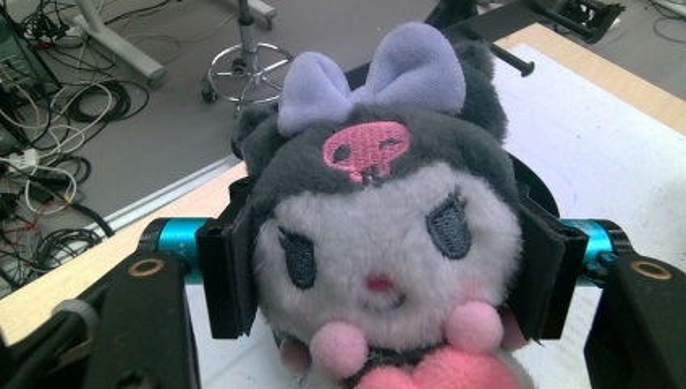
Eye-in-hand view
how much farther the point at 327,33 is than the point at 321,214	1468 mm
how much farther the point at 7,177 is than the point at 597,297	736 mm
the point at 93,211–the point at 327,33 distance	1136 mm
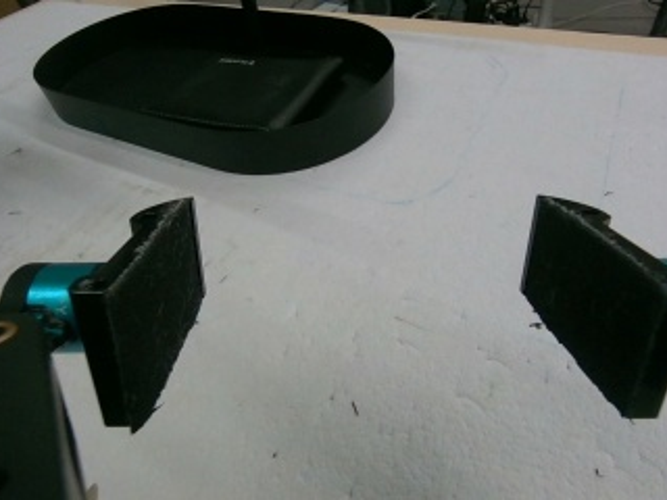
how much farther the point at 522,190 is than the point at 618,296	151 mm
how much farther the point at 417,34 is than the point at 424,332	195 mm
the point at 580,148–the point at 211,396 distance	226 mm
